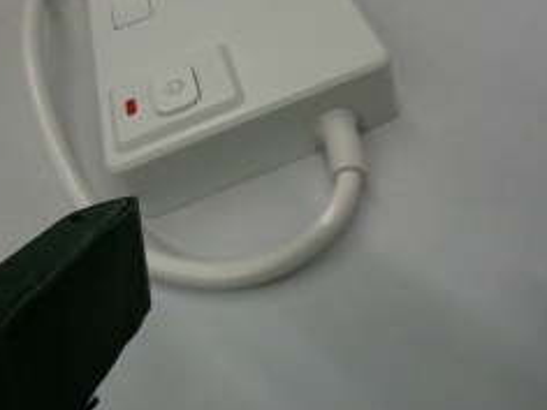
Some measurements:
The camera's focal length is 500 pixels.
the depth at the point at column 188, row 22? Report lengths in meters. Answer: ~0.169 meters.
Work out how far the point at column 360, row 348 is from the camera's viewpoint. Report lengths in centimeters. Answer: ~12.2 centimeters.
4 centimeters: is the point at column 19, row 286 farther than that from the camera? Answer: Yes.
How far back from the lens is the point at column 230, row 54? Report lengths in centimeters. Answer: ~15.5 centimeters.
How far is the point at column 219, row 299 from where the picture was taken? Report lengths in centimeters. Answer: ~13.9 centimeters.
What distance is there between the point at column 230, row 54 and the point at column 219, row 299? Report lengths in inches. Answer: ~2.9 inches.
